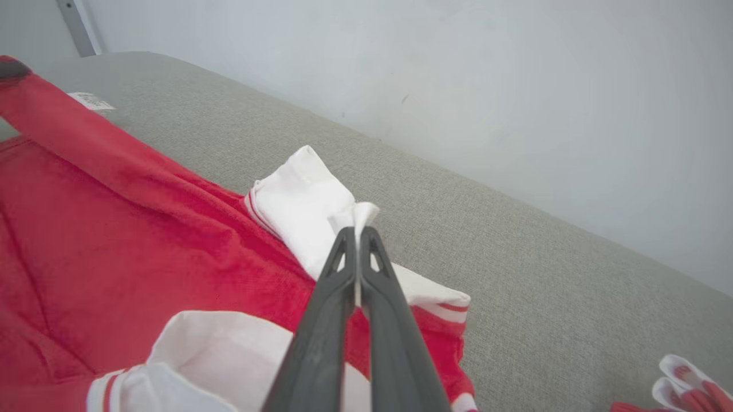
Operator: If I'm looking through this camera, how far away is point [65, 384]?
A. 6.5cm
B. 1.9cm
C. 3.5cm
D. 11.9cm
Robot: D
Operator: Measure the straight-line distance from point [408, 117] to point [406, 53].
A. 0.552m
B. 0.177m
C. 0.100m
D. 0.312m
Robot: C
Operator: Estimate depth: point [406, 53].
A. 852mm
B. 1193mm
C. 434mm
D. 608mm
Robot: C
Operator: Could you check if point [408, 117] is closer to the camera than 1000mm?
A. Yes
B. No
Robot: A
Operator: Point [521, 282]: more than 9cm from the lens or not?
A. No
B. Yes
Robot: B
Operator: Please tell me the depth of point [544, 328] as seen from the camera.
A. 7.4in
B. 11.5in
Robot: A
